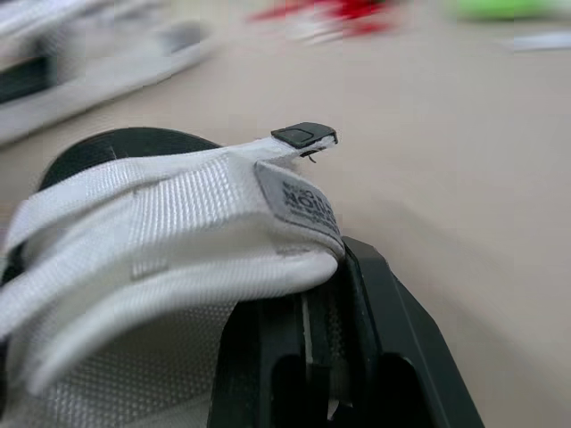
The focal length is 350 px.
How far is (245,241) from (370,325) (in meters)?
0.025

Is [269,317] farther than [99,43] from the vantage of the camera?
No

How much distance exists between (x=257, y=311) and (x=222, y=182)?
0.076ft

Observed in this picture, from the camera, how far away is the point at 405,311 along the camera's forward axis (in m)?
0.062

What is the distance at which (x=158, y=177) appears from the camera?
6.6cm

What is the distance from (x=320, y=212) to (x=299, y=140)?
3.8 cm

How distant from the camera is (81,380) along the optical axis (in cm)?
6.7

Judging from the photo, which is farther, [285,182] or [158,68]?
[158,68]

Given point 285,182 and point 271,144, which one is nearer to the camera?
point 285,182

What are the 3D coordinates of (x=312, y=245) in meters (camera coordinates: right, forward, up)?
(0.005, 0.067, -0.006)

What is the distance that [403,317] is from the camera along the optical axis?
0.061 meters

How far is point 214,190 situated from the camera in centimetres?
6.1

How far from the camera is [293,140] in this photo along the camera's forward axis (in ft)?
0.343

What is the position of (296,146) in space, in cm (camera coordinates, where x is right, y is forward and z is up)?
(0.3, 10.2, 2.0)

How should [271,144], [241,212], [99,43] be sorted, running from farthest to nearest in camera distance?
[99,43] → [271,144] → [241,212]

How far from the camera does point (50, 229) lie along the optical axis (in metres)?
0.065

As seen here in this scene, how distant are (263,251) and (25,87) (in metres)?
0.311

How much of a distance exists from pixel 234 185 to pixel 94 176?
30 millimetres

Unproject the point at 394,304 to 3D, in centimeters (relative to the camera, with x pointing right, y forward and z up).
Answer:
(1.9, 6.2, -1.6)

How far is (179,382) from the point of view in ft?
0.232

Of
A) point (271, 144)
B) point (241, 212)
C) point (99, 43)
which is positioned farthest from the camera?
point (99, 43)

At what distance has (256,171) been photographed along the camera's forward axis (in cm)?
6.7

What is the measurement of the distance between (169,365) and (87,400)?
16 millimetres
